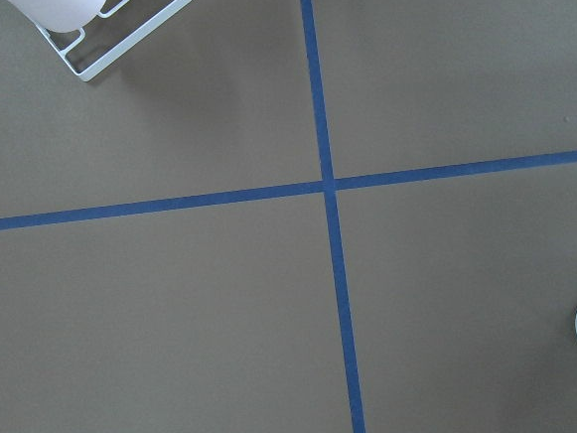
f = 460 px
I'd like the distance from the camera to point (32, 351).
Approx. 38.9 cm.
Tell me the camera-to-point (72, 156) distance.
Approx. 40.4 cm.
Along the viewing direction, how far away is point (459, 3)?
Approx. 40.8 cm.
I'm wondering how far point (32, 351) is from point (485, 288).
Approx. 38.6 cm.
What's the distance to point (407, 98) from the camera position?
Approx. 40.1 cm.
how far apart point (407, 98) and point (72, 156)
Approx. 29.7 cm.
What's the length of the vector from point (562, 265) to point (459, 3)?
Approx. 24.0 cm.
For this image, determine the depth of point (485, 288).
Approx. 38.4 cm.
